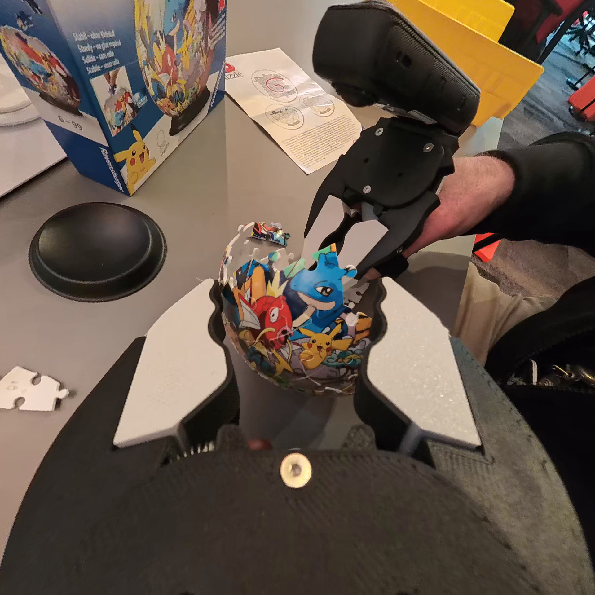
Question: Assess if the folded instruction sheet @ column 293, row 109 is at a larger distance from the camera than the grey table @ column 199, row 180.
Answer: yes

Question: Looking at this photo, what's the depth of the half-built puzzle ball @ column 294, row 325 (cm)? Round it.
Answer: 11 centimetres

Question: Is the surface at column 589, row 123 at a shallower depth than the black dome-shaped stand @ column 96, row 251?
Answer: no

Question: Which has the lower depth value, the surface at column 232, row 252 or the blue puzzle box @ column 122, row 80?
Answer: the surface at column 232, row 252

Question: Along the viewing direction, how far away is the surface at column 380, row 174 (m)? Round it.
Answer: 0.17 metres

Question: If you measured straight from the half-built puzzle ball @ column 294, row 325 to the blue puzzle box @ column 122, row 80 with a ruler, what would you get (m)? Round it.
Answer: 0.21 metres

